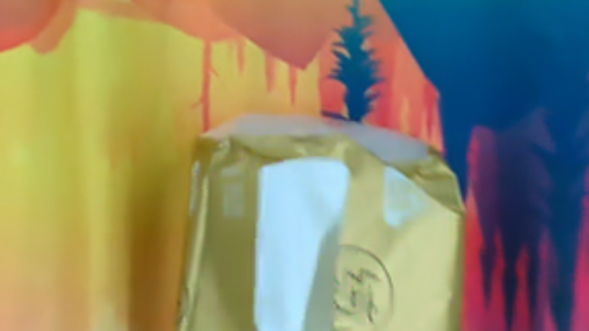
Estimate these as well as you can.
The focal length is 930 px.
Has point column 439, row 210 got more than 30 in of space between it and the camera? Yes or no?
No
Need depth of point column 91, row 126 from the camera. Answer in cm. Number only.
35.5
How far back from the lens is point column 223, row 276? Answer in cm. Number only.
32.3
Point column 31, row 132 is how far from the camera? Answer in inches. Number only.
14.0
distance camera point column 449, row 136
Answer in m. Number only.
0.366
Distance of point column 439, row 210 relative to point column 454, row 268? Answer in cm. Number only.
2.1
